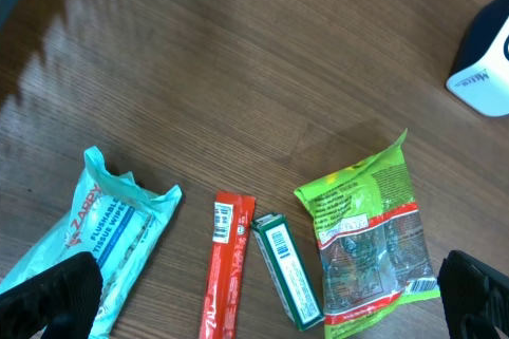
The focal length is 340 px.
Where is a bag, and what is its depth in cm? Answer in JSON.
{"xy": [359, 202], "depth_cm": 30.5}
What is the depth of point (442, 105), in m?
0.398
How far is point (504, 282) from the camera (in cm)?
7.3
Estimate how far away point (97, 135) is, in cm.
27.3
